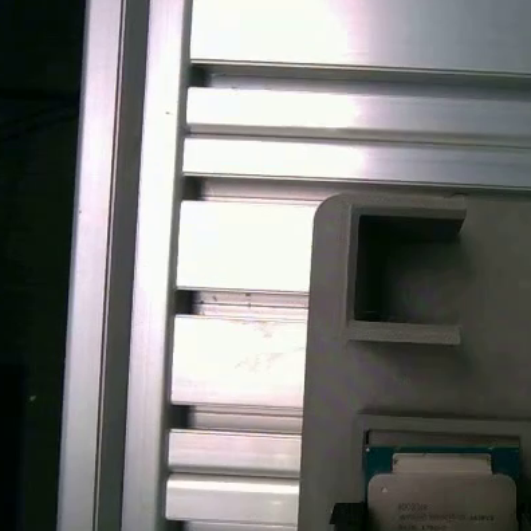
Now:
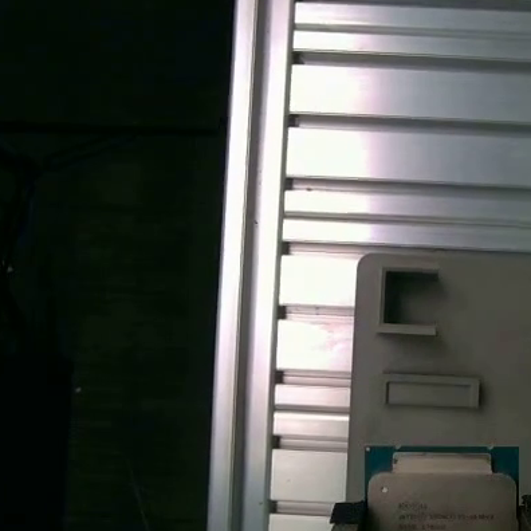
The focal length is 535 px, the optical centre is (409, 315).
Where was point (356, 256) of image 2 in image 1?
[311, 203]
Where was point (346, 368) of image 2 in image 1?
[294, 400]
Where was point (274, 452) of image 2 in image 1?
out of view
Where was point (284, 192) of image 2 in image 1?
[188, 90]
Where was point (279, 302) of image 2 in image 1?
[178, 282]
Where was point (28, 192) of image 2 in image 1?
out of view
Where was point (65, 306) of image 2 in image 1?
[18, 301]
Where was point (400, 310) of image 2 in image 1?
[387, 297]
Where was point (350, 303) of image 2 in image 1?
[303, 287]
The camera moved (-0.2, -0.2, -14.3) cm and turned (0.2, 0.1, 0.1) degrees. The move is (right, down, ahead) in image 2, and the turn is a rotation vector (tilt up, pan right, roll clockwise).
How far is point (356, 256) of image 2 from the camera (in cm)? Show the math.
Same point in image 1: (311, 203)
Lens distortion: small
With the camera's turn undone = (311, 203) rotated by (-0.2, -0.1, -0.1) degrees = (310, 205)
Parallax in y = 205 - 256 = -51 px
Pixels from centre = 205 - 315 = -110 px
Depth = (focal length * move down - pixels from centre * move ahead) / parallax = (535 * (-0.2) - (-110) * (-14.3)) / (-51) = (-107 - 1573) / (-51) = -1680 / (-51) = 32.9 cm
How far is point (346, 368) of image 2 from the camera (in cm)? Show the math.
Same point in image 1: (294, 400)
Lens distortion: small
With the camera's turn undone = (294, 400) rotated by (-0.2, -0.1, -0.1) degrees = (293, 402)
Parallax in x = 293 - 346 = -53 px
Pixels from centre = 293 - 409 = -116 px
Depth = (focal length * move right - pixels from centre * move ahead) / parallax = (535 * (-0.2) - (-116) * (-14.3)) / (-53) = (-107 - 1658.8) / (-53) = -1765.8 / (-53) = 33.3 cm
